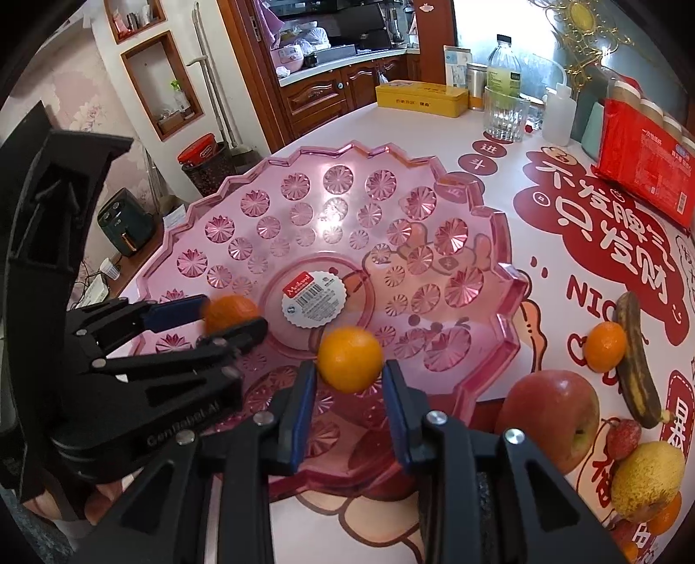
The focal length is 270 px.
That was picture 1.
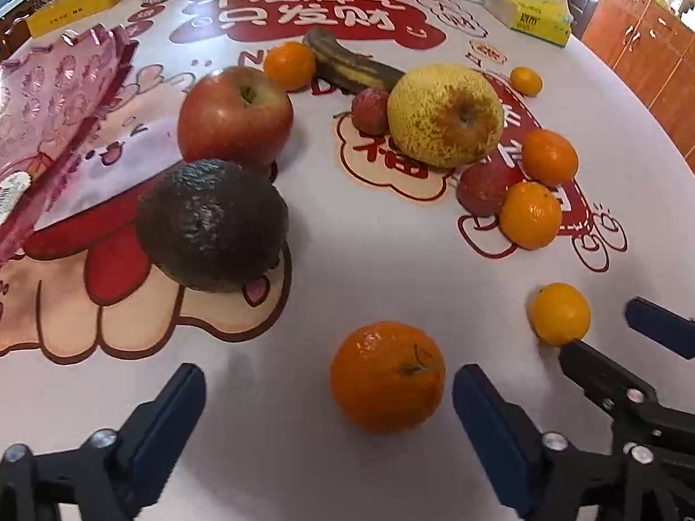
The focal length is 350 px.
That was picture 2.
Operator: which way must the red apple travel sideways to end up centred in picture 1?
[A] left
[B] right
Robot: A
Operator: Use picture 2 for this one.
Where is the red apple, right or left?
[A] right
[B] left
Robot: B
